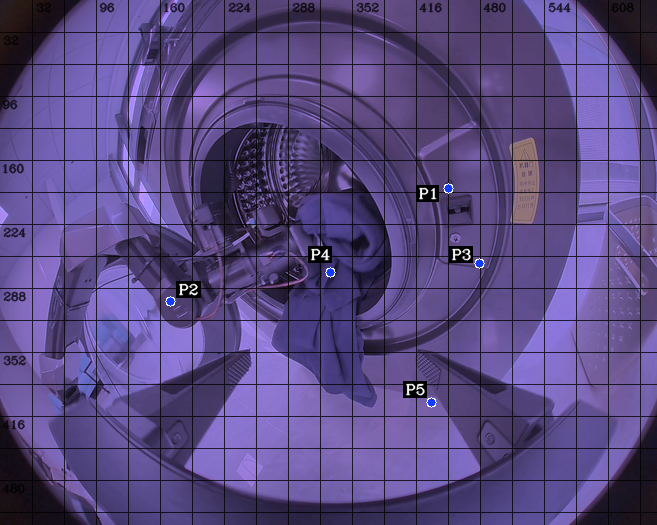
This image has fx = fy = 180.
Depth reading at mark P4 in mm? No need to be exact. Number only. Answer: 234
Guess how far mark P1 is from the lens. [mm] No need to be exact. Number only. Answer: 99
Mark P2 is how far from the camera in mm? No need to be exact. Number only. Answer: 160
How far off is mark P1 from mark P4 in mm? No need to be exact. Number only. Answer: 168
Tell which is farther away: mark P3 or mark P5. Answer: mark P5
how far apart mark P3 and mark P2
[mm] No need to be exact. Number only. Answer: 310
